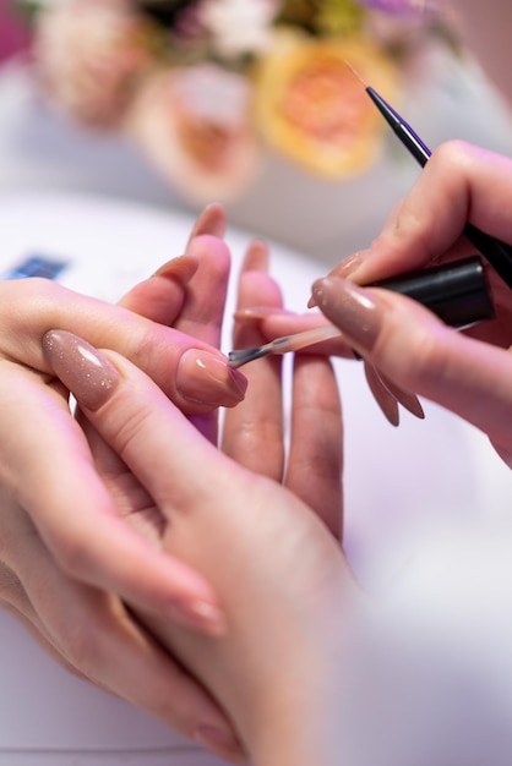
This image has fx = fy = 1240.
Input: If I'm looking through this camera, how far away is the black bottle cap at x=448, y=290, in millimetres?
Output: 300 millimetres
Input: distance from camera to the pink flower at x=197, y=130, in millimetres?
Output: 558 millimetres
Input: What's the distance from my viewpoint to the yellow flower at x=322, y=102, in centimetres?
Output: 53.7 centimetres
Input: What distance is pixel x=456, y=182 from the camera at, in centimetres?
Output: 32.1 centimetres
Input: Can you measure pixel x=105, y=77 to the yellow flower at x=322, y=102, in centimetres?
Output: 9.8 centimetres
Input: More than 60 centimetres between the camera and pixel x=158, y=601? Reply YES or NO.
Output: NO
